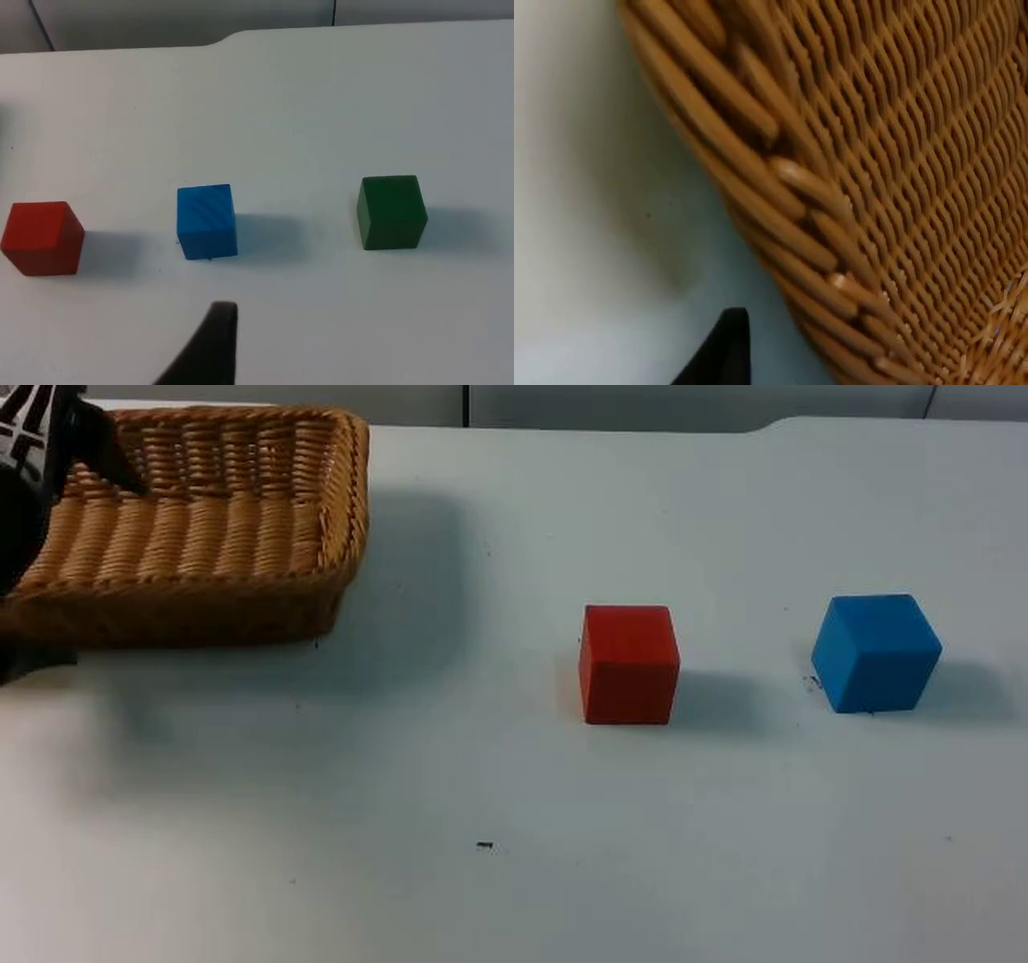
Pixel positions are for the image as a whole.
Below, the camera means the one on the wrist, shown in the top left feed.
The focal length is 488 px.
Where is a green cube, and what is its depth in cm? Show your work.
Location: (390, 212)
Opposite edges: (390, 175), (393, 248)
Apparent size = sqrt((393 - 390)**2 + (248 - 175)**2) = 73 px
Actual size ~ 6.7 cm
Distance from the camera = focal length * actual size / apparent size = 488 * 6.7 / 73 = 44.8 cm
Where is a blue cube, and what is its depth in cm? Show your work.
Location: (206, 221)
Opposite edges: (203, 186), (209, 259)
Apparent size = sqrt((209 - 203)**2 + (259 - 186)**2) = 73 px
Actual size ~ 6.9 cm
Distance from the camera = focal length * actual size / apparent size = 488 * 6.9 / 73 = 46.1 cm
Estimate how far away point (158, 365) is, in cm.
40.5
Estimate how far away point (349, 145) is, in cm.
53.5
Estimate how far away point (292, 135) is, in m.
0.55
